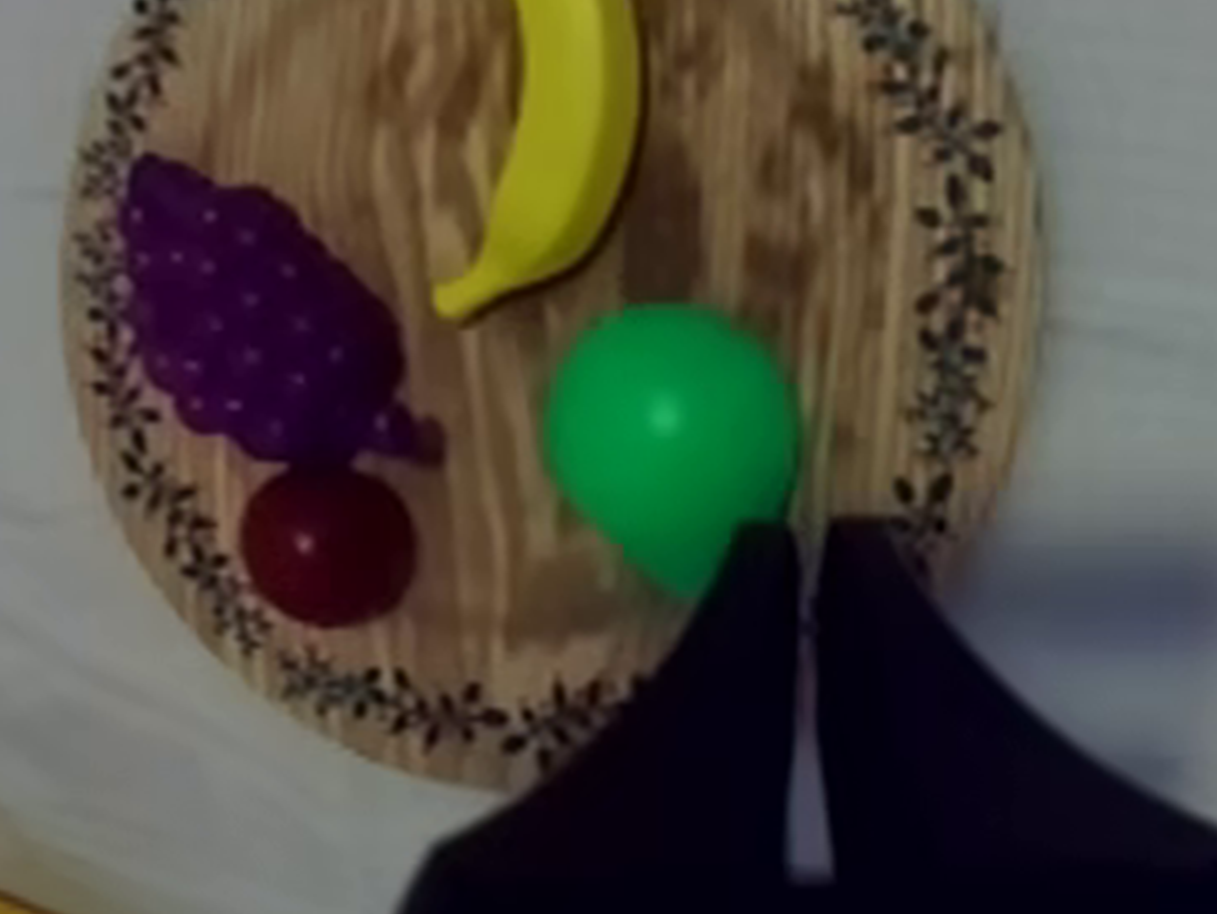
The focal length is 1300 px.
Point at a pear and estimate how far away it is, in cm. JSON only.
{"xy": [665, 438], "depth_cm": 33.1}
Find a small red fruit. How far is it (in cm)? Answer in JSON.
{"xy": [331, 538], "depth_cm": 36.3}
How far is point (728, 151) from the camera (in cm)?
38.9
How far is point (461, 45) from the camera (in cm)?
40.2
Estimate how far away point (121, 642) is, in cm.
42.0
